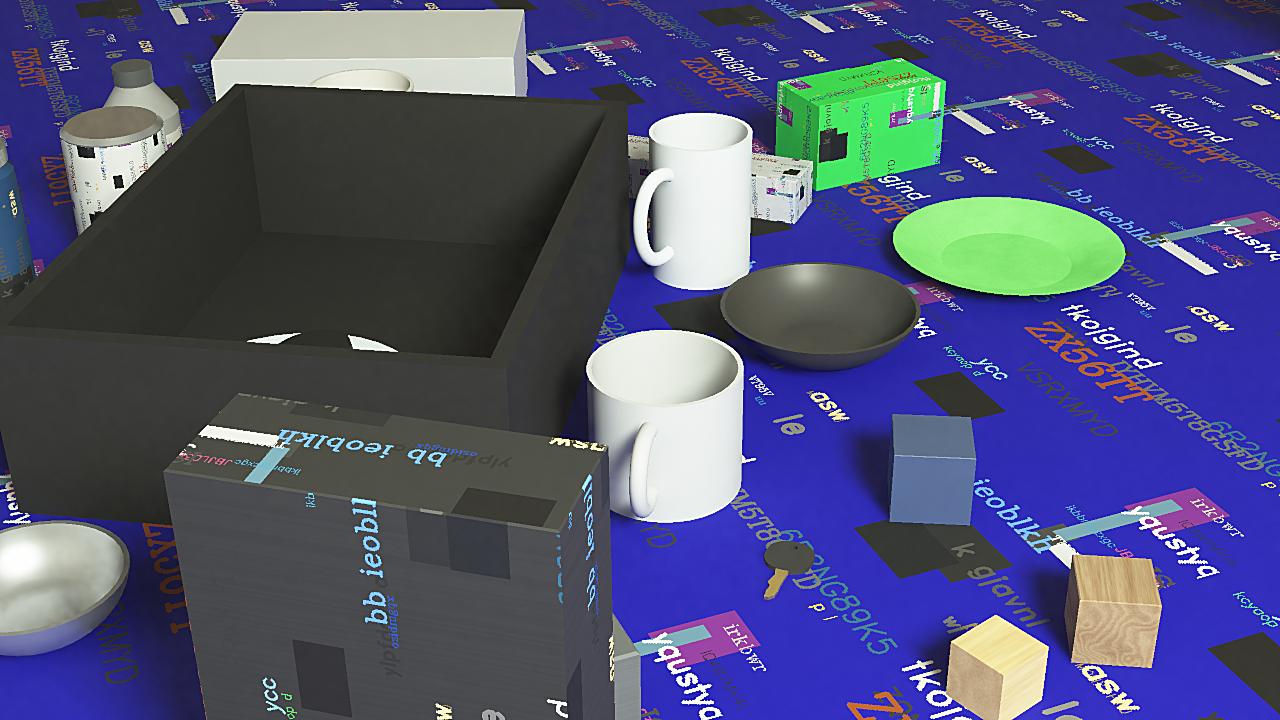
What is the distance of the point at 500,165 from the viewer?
1.289 m

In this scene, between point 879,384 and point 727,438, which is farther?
point 879,384

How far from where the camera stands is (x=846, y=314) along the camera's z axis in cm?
120.7

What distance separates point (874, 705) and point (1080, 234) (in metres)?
0.563

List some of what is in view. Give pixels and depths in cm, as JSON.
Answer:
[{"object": "bowl", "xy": [820, 314], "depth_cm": 121.1}]

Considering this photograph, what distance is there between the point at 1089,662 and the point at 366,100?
26.87 inches

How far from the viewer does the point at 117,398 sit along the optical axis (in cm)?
96.5

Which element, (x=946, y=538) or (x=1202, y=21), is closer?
(x=946, y=538)

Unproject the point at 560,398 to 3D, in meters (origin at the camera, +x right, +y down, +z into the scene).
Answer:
(-0.050, 0.024, 1.076)

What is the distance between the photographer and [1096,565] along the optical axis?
89.2cm

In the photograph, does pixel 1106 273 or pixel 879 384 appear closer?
pixel 879 384

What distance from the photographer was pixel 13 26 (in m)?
1.807

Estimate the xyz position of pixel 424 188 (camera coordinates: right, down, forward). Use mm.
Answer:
(-163, -130, 1309)

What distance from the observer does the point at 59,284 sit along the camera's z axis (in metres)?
1.025

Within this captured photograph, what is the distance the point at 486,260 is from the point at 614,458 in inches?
13.74

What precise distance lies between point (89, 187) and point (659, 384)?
476 mm

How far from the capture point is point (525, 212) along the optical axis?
1.305 meters

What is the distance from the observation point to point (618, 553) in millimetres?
974
